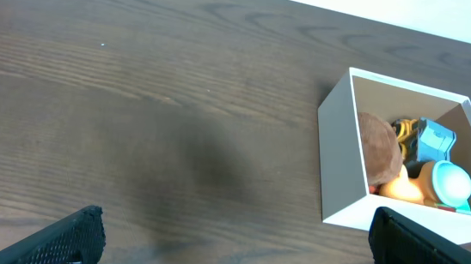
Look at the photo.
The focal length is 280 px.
[INFO] jaw tips to the brown plush forward along the gripper's pointing direction (cm): 21.5
[INFO] the brown plush offset from gripper (L/R) (cm; use signs: + is right): 18.3
